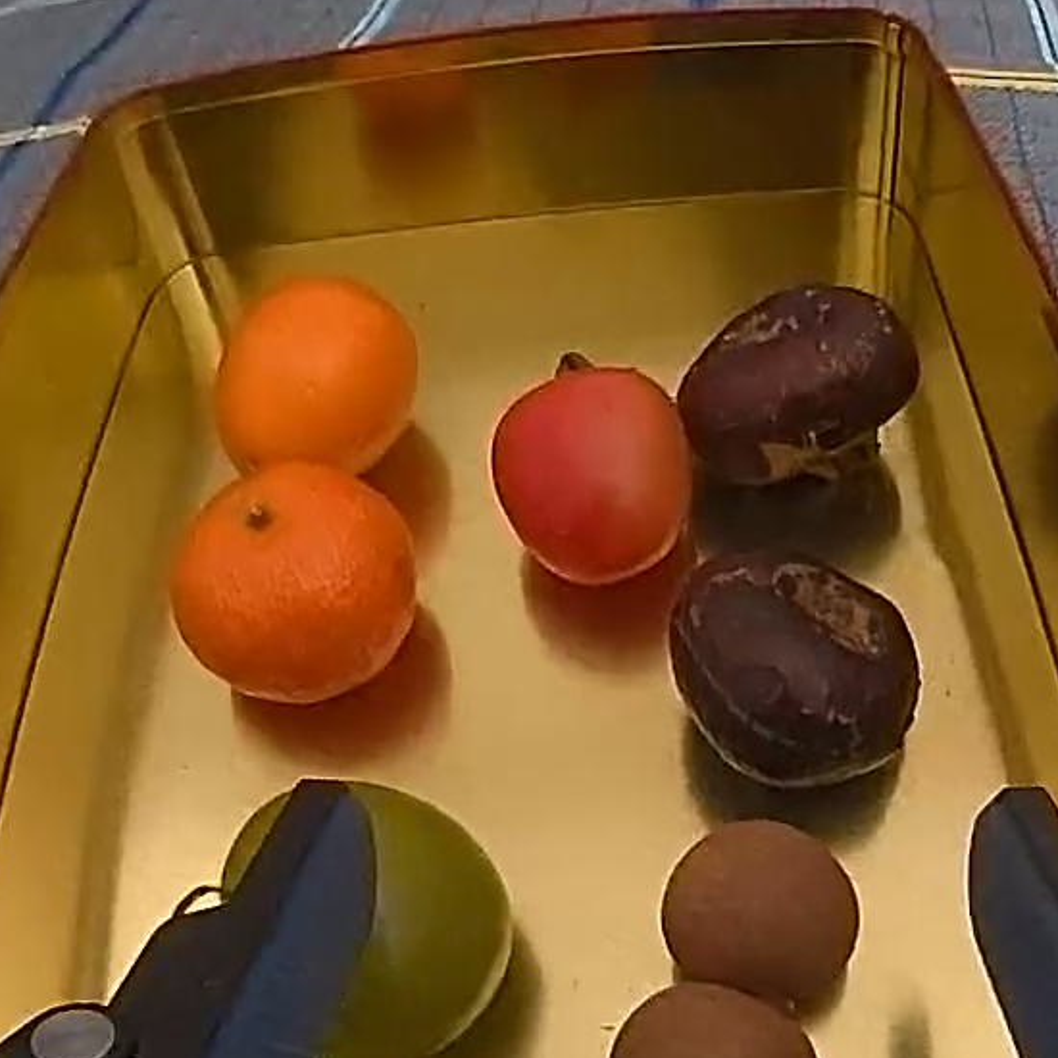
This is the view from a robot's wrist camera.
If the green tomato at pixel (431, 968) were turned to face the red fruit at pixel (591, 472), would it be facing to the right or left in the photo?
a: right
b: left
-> a
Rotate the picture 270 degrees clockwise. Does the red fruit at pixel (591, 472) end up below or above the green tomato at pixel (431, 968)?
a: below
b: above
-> b
